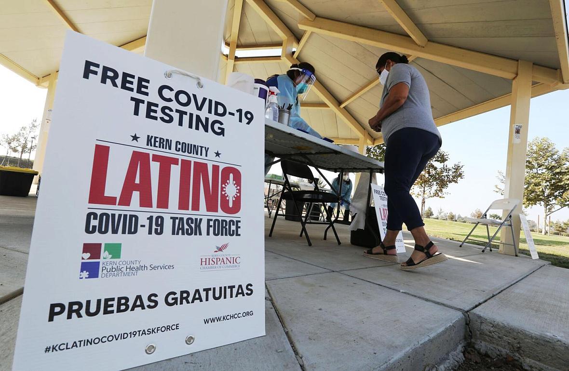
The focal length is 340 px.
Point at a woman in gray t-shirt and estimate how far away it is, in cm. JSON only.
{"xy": [404, 156], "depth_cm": 231.0}
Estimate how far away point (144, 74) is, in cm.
113.7
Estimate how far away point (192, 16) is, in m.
1.55
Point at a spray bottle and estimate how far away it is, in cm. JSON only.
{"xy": [272, 104], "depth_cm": 224.7}
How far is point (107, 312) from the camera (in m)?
0.97
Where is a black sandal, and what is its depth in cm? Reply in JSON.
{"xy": [426, 260], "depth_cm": 217.7}
